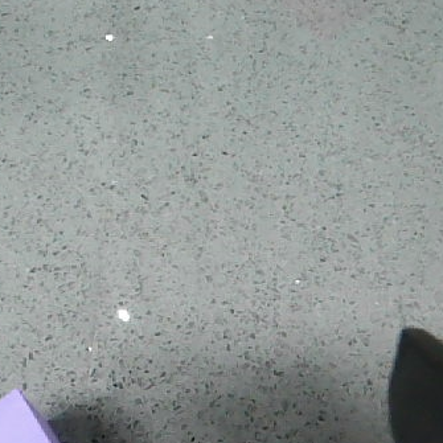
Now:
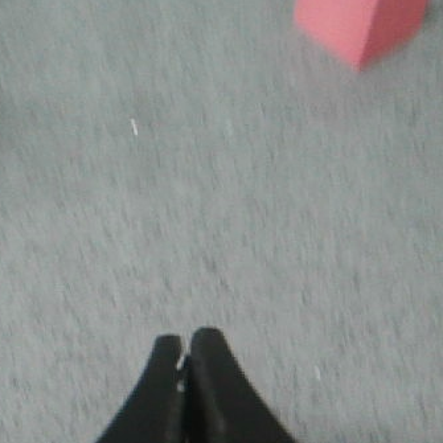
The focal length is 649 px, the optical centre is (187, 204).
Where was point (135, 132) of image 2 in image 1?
[110, 43]
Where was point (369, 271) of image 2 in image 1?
[352, 181]
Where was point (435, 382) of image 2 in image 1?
[417, 289]
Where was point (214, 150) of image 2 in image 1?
[194, 60]
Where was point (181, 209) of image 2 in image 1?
[159, 121]
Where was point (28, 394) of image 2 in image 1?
[2, 306]
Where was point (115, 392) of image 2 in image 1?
[92, 303]
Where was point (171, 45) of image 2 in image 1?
out of view
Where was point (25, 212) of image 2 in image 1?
out of view
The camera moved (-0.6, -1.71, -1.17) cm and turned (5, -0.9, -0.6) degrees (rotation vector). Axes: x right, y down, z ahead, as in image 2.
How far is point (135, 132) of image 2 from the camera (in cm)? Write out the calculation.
In image 1: (110, 43)
Lens distortion: small
Corrected for the turn = (110, 43) rotated by (-5, 0.9, 0.6) degrees = (123, 101)
Shift in y = 101 - 132 = -31 px
Pixels from centre = 101 - 204 = -103 px
Depth = (focal length · move down - pixels from centre · move ahead) / shift = (649 · (-1.71) - (-103) · (-1.17)) / (-31) = (-1109.79 - 120.51) / (-31) = -1230.3 / (-31) = 39.7 cm
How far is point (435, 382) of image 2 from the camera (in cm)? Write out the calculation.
In image 1: (417, 289)
Lens distortion: small
Corrected for the turn = (417, 289) rotated by (-5, 0.9, 0.6) degrees = (431, 351)
Shift in y = 351 - 382 = -31 px
Pixels from centre = 351 - 204 = 147 px
Depth = (focal length · move down - pixels from centre · move ahead) / shift = (649 · (-1.71) - 147 · (-1.17)) / (-31) = (-1109.79 - (-171.99)) / (-31) = -937.8 / (-31) = 30.3 cm
